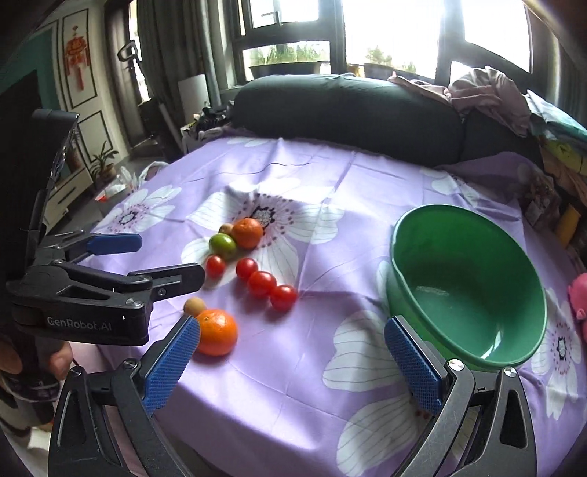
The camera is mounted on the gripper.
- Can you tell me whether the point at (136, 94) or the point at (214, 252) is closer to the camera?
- the point at (214, 252)
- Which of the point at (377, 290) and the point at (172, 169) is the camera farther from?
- the point at (172, 169)
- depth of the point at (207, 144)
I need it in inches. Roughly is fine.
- 26 in
